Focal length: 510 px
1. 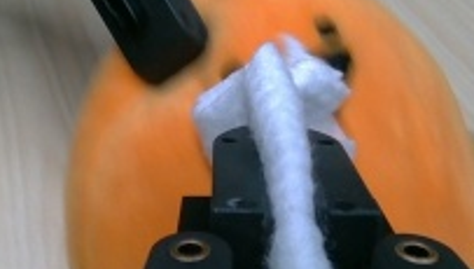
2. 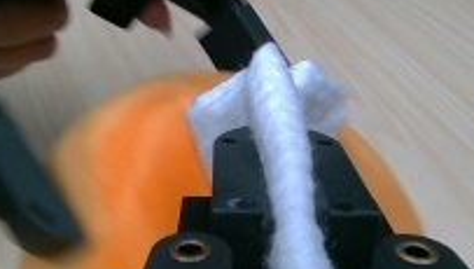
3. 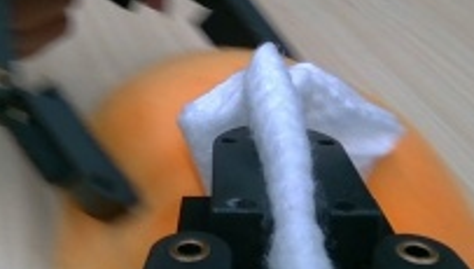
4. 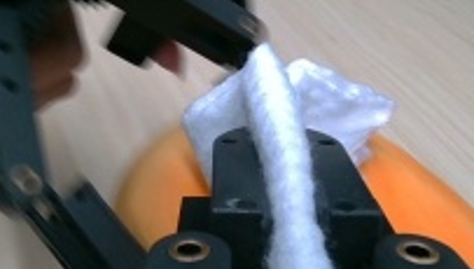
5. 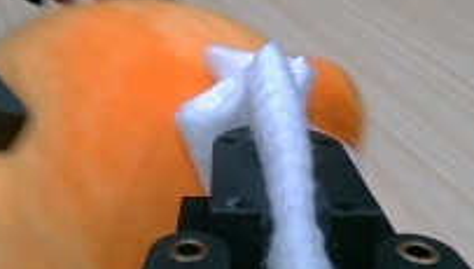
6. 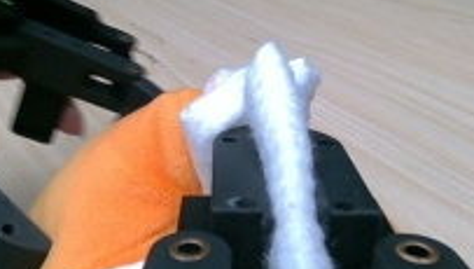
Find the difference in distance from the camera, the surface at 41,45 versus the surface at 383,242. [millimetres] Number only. 111
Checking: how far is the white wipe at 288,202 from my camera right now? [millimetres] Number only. 84
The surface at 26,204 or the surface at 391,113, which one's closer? surface at 26,204
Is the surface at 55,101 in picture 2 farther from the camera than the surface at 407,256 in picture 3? Yes
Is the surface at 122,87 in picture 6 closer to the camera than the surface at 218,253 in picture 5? No
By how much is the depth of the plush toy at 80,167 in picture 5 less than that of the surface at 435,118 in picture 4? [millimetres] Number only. 260
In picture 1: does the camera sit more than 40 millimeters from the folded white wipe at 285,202 Yes
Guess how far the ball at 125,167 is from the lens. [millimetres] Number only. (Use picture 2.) 111
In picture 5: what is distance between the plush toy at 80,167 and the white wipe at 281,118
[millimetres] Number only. 52
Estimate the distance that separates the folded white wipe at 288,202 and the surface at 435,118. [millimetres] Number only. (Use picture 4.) 326
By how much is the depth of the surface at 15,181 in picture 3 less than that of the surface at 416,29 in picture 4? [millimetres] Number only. 245
